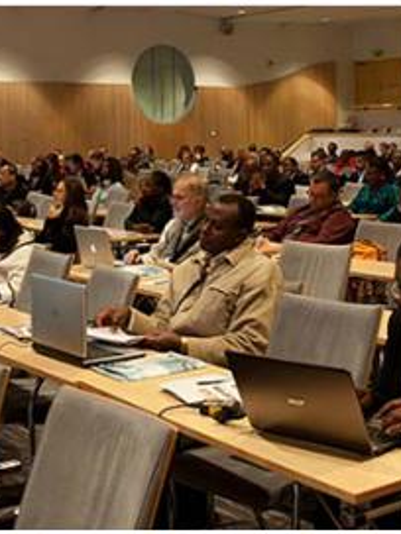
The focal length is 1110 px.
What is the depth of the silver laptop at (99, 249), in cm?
669.1
